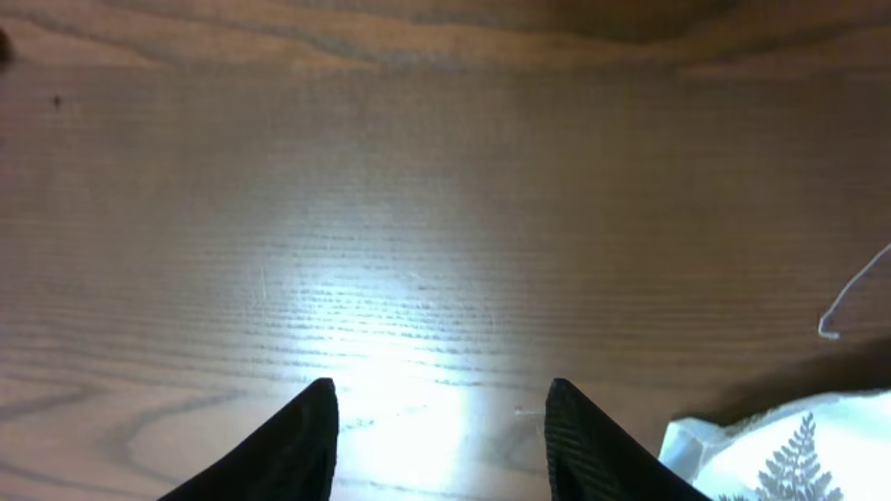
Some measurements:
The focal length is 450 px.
Give the end-effector-frame move to the leaf-print cloth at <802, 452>, all three parts.
A. 7.5 inches to the left, 4.9 inches down, 3.9 inches forward B. 7.5 inches to the right, 4.9 inches down, 3.9 inches forward C. 7.5 inches to the right, 4.9 inches up, 3.9 inches forward D. 7.5 inches to the left, 4.9 inches up, 3.9 inches forward
B
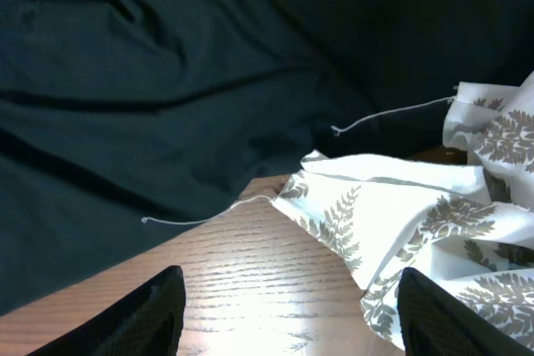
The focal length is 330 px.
Give the end-effector-frame move to the black cloth at <156, 96>, all three parts.
A. 4.1 inches to the right, 0.8 inches down, 7.1 inches forward B. 4.1 inches to the left, 0.8 inches down, 7.1 inches forward C. 4.1 inches to the right, 0.8 inches up, 7.1 inches forward D. 4.1 inches to the left, 0.8 inches up, 7.1 inches forward
D
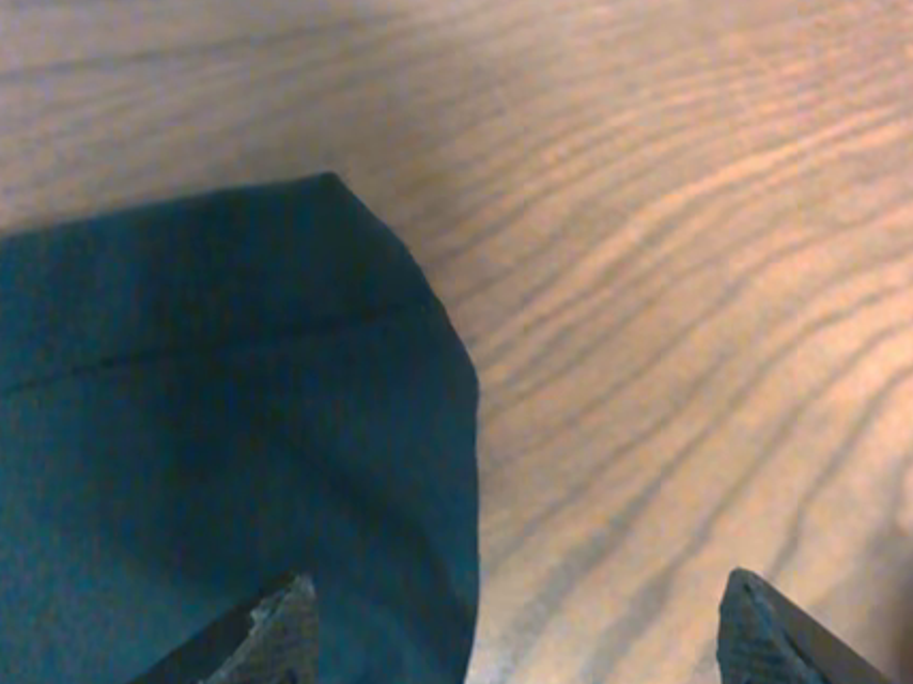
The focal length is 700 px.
Give the end-effector-frame move to the black cloth at <161, 383>, all three parts.
A. 3.1 inches to the left, 0.2 inches up, 2.5 inches forward B. 3.1 inches to the right, 0.2 inches up, 2.5 inches forward
A
